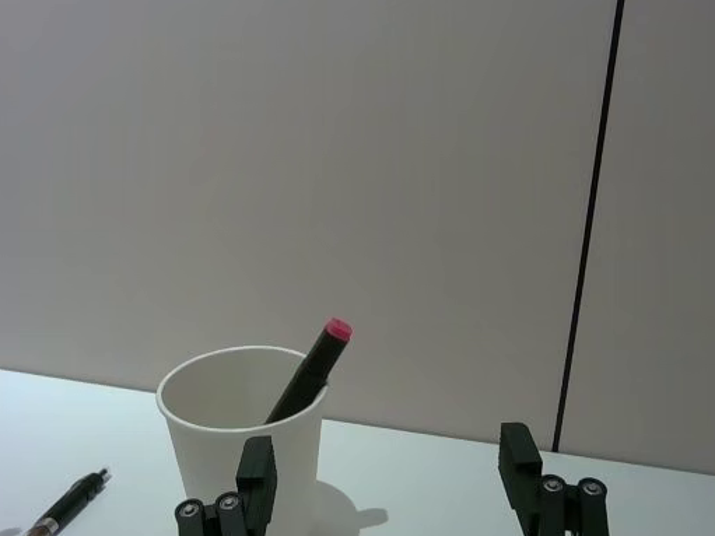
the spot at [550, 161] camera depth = 14 inches.
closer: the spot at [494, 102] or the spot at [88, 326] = The spot at [494, 102].
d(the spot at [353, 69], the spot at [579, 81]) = 6 inches.
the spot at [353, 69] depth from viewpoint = 15 inches.
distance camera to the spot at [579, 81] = 13 inches.
